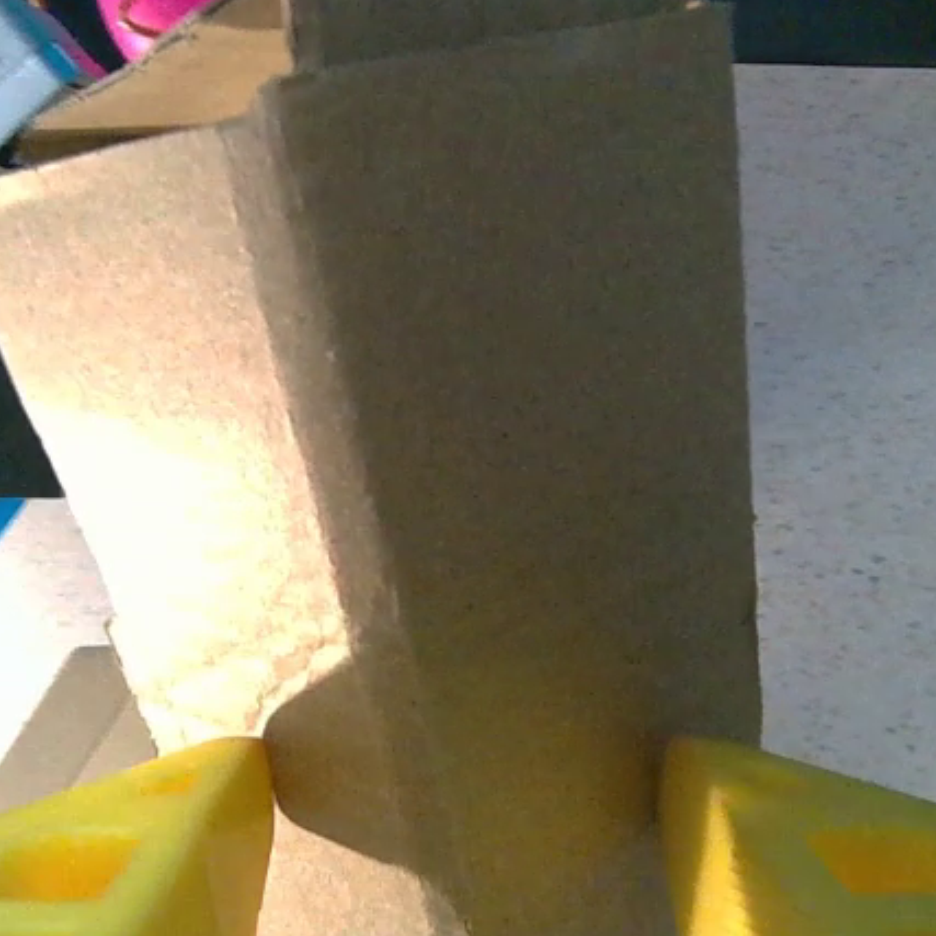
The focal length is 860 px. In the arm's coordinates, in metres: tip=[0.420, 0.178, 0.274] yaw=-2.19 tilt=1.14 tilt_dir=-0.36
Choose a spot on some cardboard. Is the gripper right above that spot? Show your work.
Cardboard: at (371, 343)
Spot straight below the gripper: (463, 781)
Offset right in the picture ≈ 0.017 m (measured in the arm's xy plane; from this camera angle, the point appears left of the landing spot)
Offset up in the picture ≈ 0.021 m
Picture right, in the arm's axes = (cos(yaw), sin(yaw)) = (cos(-2.19), sin(-2.19)) = (-0.580, -0.814)
Picture up, in the arm's axes = (-sin(yaw), cos(yaw)) = (0.814, -0.580)
Move = offset right * picture right + offset up * picture up = 0.017 * (-0.580, -0.814) + 0.021 * (0.814, -0.580) = (0.007, -0.026) m
Target = tip + move = (0.420, 0.178) + (0.007, -0.026) = (0.427, 0.152) m
Distance to move = sqrt(0.007^2 + (-0.026)^2) = 0.027 m
Lined up (within 0.02 m)? 0.027 >= 0.02, so no
